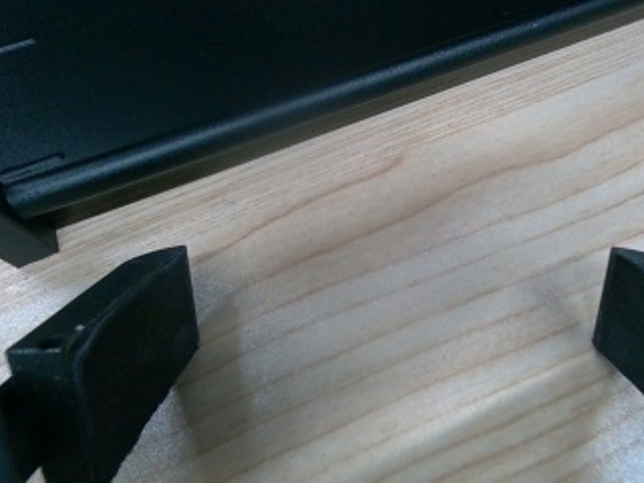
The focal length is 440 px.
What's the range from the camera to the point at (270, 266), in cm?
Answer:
12 cm
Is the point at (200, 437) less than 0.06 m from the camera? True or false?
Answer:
false
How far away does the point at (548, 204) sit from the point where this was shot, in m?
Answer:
0.13 m
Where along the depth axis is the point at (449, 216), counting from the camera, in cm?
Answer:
13 cm
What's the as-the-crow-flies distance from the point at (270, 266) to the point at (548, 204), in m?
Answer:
0.09 m
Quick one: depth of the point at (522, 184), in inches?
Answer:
5 in
